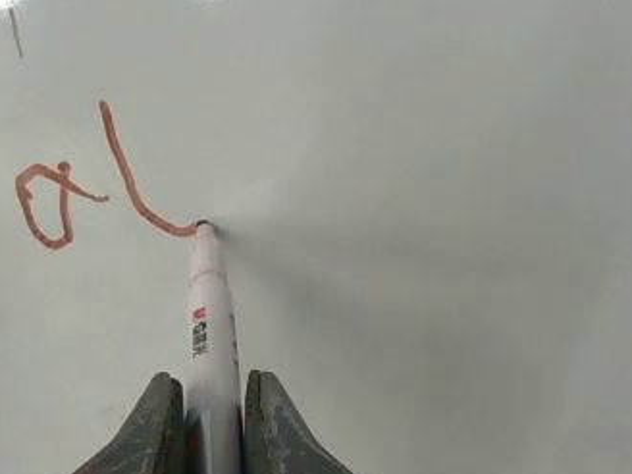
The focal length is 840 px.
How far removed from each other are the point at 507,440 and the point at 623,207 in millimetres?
68

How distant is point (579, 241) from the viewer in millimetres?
188

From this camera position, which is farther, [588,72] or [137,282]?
[137,282]

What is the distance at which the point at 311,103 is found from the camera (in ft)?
0.612

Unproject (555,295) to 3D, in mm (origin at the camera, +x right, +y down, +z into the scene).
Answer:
(54, 14, 195)

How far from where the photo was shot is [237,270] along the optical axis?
20.9 centimetres

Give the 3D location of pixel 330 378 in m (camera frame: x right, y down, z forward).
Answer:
(0.003, 0.037, 0.218)

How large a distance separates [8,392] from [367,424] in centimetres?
10.9

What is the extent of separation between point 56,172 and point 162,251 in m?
0.033

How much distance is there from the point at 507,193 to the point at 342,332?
2.14 inches

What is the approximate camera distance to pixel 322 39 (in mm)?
180

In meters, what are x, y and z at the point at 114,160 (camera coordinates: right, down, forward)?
(-0.050, -0.019, 0.203)

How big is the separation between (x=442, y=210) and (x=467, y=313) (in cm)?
2.7

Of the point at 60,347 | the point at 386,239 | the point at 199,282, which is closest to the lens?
the point at 199,282

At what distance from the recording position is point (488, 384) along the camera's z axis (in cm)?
20.9

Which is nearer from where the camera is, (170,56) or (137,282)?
(170,56)

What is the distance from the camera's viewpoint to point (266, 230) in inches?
7.98

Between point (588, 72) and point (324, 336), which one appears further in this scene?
point (324, 336)

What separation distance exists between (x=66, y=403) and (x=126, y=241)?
0.201ft

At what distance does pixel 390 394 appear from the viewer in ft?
0.710

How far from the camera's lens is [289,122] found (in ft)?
0.621

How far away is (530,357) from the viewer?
203 mm

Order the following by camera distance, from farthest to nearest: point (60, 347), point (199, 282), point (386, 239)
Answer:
point (60, 347), point (386, 239), point (199, 282)
